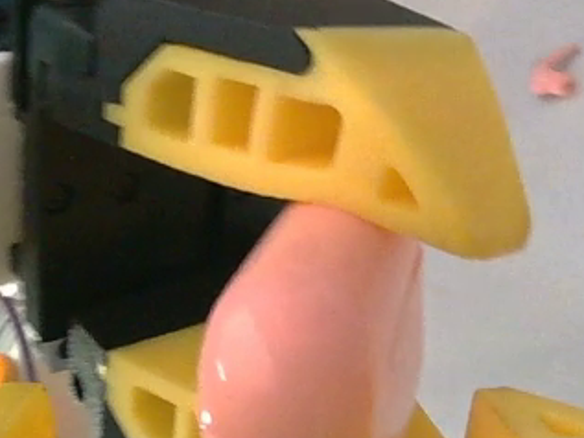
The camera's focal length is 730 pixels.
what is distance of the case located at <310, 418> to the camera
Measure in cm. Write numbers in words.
eight centimetres
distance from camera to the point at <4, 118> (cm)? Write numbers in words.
fifteen centimetres
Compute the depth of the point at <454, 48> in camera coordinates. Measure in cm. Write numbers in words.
ten centimetres
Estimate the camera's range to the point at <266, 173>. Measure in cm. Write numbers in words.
ten centimetres
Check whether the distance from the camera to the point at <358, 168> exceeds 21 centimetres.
no
